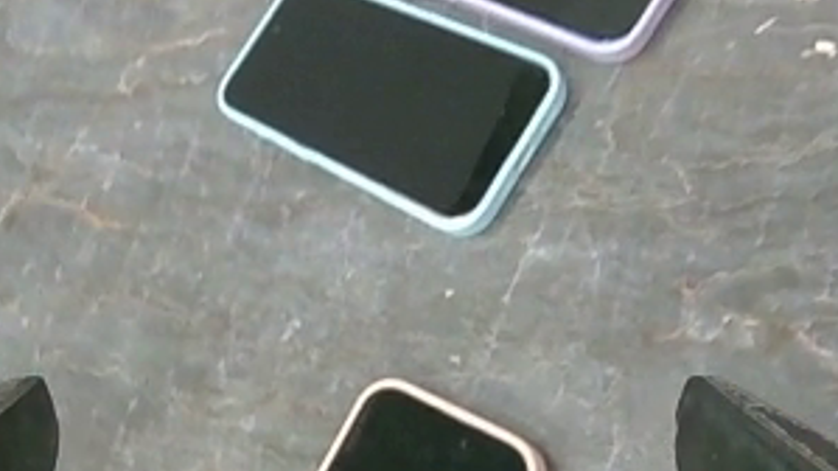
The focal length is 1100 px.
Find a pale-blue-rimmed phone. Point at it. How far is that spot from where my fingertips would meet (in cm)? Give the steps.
Where the fingertips would meet: at (364, 405), depth: about 14.9 cm
Pale-blue-rimmed phone: at (430, 110), depth: about 42.6 cm
Forward = object depth - fingertip depth = 42.6 - 14.9 = 27.7 cm
Right of the fingertips: about 2.2 cm
Down from the fingertips: about -7.6 cm
Distance = sqrt(forward^2 + right^2 + down^2) = sqrt(27.7^2 + 2.2^2 + (-7.6)^2) = 28.8 cm
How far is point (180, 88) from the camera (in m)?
0.513
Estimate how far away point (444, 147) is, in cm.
41.6
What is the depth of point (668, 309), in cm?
36.3
